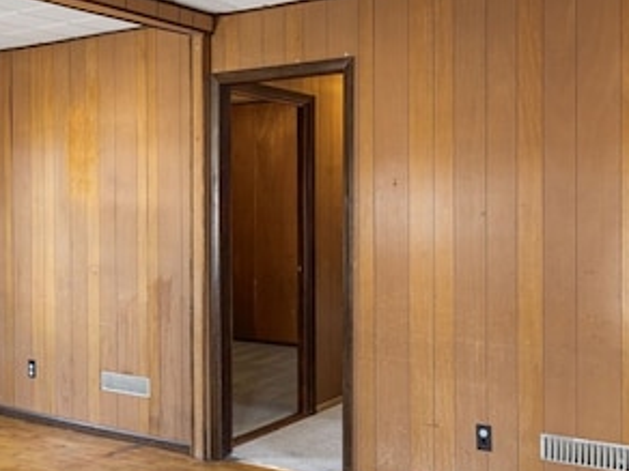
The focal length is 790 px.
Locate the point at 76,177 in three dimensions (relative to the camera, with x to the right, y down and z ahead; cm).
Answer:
(-154, -38, 514)

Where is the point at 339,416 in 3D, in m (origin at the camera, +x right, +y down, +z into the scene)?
(0.17, 1.23, 5.44)

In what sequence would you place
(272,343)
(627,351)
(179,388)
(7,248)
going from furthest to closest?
(272,343), (7,248), (179,388), (627,351)

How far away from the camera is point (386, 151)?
3.89 metres

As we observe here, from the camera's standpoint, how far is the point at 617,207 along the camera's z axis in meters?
3.28

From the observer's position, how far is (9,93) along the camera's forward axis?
5.46 metres

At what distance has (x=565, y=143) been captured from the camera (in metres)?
3.39

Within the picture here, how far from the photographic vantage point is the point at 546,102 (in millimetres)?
3426

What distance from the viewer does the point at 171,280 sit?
4696 millimetres

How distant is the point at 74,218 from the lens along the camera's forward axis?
5.15 m

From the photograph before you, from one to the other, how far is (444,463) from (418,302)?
0.77m

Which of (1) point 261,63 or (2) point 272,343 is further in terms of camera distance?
(2) point 272,343

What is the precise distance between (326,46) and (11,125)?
8.49 ft

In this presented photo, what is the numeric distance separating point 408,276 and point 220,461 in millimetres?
1593

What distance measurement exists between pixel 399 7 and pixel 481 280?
139 centimetres

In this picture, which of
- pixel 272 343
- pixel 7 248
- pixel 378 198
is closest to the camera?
pixel 378 198

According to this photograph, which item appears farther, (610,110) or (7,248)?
(7,248)

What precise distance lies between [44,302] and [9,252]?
48 cm

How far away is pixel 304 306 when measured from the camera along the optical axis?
536 centimetres

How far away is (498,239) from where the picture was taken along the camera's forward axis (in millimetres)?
3574

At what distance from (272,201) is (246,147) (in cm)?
67

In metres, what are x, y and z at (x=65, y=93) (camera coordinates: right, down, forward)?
(-1.63, -0.94, 5.17)
